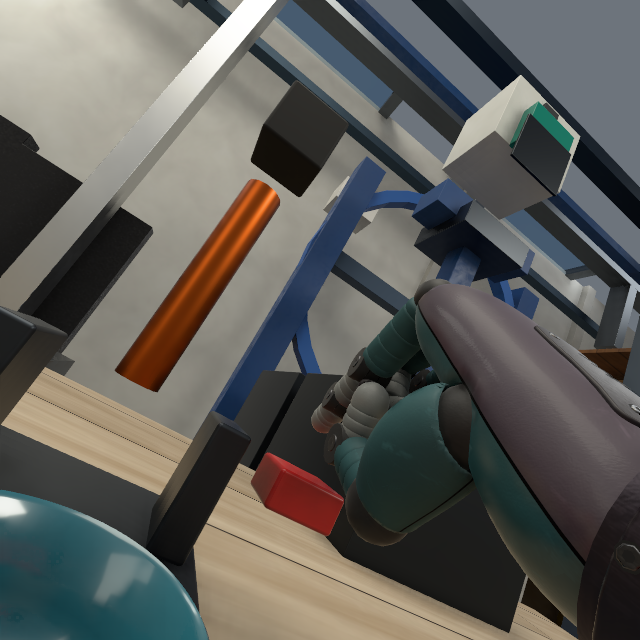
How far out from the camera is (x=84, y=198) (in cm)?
103.4

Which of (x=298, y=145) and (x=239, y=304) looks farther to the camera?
(x=239, y=304)

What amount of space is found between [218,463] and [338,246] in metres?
1.490

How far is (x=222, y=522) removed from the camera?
29.2 cm

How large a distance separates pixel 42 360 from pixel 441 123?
128.53 inches

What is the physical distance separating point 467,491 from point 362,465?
30 mm

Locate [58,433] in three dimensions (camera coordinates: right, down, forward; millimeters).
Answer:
(-208, 90, 290)

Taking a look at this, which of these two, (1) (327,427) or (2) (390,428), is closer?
(2) (390,428)

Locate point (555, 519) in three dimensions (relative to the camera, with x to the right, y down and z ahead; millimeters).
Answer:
(41, 35, 63)

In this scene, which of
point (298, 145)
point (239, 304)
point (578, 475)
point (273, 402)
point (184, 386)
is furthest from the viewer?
point (239, 304)

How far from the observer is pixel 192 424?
7.893ft

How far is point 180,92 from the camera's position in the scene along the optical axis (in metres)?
1.168

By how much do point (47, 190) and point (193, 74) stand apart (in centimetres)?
59.0

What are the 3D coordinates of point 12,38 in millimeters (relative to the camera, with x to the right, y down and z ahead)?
(-1925, -1762, 2283)

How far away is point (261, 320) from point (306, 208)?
0.971 meters

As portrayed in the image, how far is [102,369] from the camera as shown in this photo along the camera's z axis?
2256 millimetres

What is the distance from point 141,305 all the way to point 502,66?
2.387 meters

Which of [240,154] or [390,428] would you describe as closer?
[390,428]

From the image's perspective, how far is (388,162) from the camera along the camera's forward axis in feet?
9.482

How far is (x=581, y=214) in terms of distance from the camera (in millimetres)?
2023

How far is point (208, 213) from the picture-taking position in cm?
260.2

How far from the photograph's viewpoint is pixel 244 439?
0.151 meters

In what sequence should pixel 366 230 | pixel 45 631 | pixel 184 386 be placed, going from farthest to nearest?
1. pixel 366 230
2. pixel 184 386
3. pixel 45 631
